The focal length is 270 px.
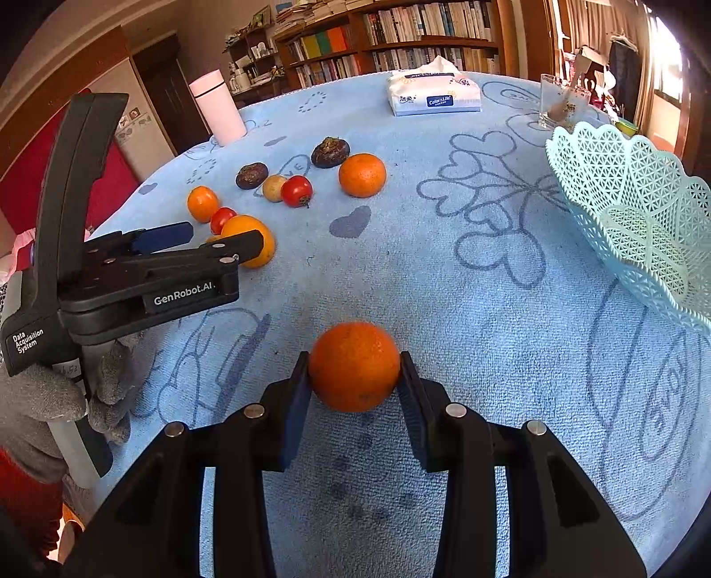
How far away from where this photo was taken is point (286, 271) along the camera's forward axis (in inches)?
7.38

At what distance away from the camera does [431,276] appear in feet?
0.517

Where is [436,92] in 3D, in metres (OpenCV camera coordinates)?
(0.112, -0.263, 0.279)

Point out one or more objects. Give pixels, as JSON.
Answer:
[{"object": "mint lace basket", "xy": [640, 214]}]

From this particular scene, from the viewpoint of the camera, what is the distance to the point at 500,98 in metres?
0.316

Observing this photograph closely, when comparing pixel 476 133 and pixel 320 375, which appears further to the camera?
pixel 476 133

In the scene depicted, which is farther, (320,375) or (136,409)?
(136,409)

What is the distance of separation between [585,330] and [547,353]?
0.032 meters

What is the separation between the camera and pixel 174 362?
0.159m

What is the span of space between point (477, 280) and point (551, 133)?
0.887 ft

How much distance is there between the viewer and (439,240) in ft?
0.566

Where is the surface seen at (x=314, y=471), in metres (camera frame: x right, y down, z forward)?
(-0.017, 0.082, 0.104)

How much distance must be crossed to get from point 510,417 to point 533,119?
385mm

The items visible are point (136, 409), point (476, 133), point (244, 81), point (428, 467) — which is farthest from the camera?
point (244, 81)

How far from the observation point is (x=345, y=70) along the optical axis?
52.37 inches

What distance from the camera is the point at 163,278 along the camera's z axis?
0.093 meters

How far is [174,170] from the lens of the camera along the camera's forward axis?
0.373 metres

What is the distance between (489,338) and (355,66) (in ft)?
5.879
